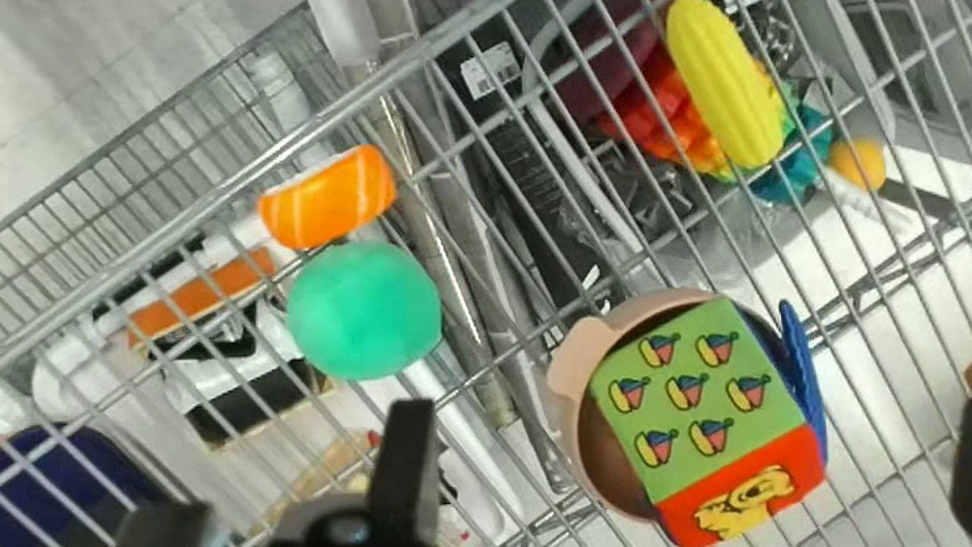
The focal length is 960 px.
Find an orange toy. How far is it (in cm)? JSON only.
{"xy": [330, 196], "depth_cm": 41.5}
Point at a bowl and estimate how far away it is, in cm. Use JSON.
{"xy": [585, 361], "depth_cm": 45.2}
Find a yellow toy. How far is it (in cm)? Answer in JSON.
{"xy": [724, 83], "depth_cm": 44.6}
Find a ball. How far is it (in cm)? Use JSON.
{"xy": [363, 309], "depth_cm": 40.4}
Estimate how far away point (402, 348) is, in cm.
41.5
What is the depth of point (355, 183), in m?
0.417
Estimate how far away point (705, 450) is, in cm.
41.8
